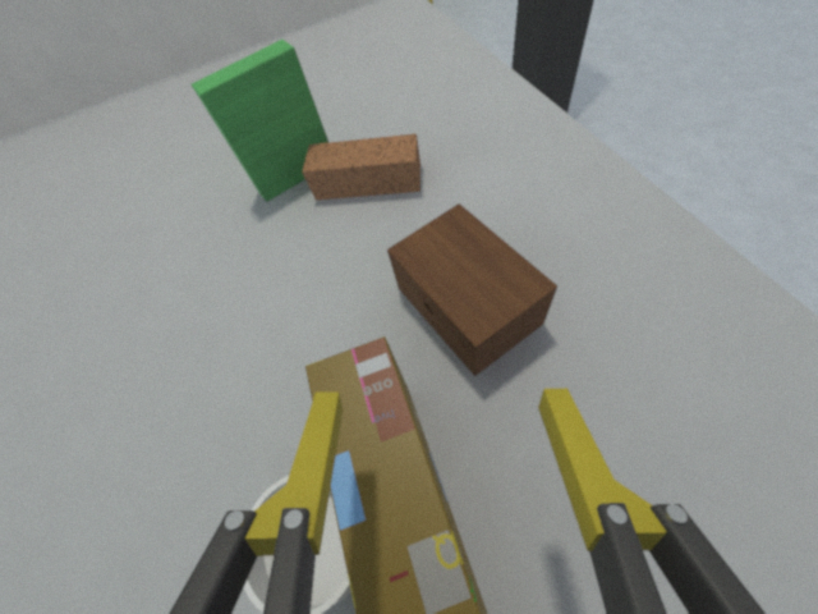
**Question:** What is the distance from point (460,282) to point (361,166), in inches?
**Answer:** 7 in

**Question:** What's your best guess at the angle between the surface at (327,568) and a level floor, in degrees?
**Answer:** 0 degrees

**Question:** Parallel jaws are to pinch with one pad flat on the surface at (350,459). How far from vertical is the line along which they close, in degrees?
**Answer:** 0 degrees

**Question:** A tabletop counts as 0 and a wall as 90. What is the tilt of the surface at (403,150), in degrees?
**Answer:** 0 degrees

